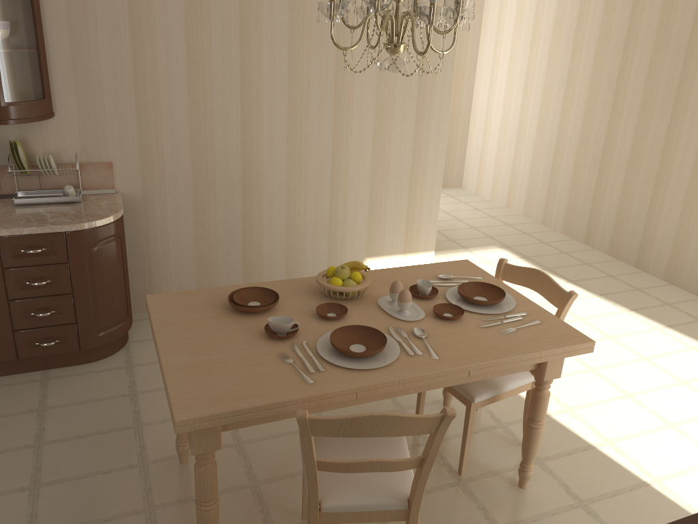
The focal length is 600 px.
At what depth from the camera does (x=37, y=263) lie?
10.1 ft

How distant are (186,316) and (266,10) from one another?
218cm

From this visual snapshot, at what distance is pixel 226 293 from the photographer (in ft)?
8.37

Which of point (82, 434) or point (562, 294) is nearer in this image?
point (562, 294)

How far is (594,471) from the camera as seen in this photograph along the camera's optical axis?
2785 mm

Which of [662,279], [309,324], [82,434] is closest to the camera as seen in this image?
[309,324]

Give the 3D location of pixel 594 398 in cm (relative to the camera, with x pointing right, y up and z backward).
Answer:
(136, -76, -334)

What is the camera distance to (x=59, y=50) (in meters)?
3.31

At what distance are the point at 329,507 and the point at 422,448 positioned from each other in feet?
3.37

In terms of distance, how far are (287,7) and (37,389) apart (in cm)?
260

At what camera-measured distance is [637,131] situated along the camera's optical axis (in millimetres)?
5148

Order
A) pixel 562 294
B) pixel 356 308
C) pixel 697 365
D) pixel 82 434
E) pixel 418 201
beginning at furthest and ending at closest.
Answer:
pixel 418 201 → pixel 697 365 → pixel 82 434 → pixel 562 294 → pixel 356 308

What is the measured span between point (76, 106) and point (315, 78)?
4.74 ft

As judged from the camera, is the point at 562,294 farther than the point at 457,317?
Yes

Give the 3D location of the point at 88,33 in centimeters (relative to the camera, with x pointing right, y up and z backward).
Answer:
(-144, 126, -334)

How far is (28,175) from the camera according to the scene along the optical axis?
3380 mm

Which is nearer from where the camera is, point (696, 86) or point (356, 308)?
point (356, 308)

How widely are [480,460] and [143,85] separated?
2.76 meters

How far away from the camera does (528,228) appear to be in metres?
6.21

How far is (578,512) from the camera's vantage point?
2540mm

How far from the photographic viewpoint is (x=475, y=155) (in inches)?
290

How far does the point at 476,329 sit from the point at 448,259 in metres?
2.95

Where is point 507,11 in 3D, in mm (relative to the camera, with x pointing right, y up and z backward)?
(1721, 2713, -6565)
